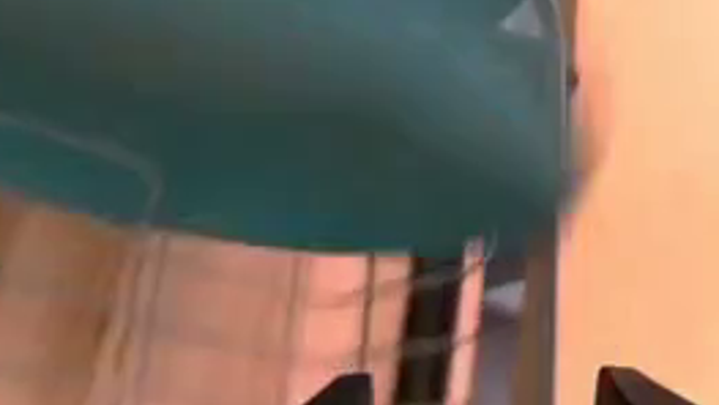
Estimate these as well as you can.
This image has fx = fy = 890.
true distance pixel x=600, y=110 to pixel x=170, y=280 - 304mm
d(pixel x=452, y=368, pixel x=438, y=280) - 45mm
depth to pixel x=512, y=343 - 467mm
closer to viewer pixel x=452, y=368 vs pixel x=4, y=321 - pixel x=4, y=321
3D dist pixel x=4, y=321 to pixel x=47, y=346 - 19mm
depth at pixel x=47, y=346 - 345mm
pixel x=170, y=280 z-depth - 377mm
